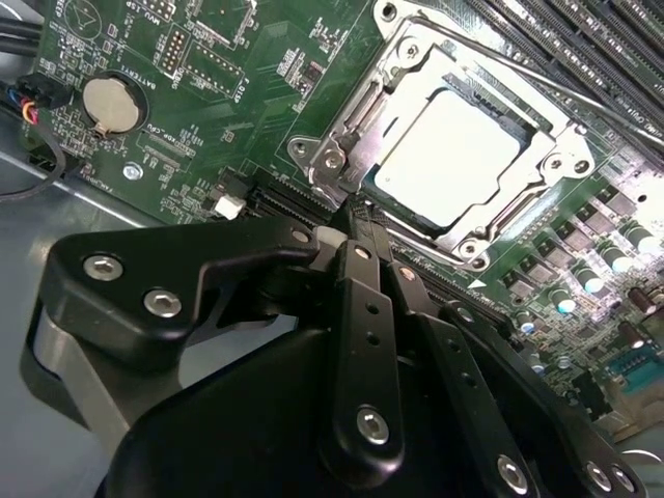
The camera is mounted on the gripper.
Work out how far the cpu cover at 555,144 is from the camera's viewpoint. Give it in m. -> 0.147 m.
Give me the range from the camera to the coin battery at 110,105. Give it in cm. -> 14.8 cm.
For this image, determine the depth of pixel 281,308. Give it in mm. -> 110 mm.
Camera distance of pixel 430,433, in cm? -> 7.5 cm.
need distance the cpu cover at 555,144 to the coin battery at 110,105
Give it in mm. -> 161 mm.
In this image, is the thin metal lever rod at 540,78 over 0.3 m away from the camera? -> No.
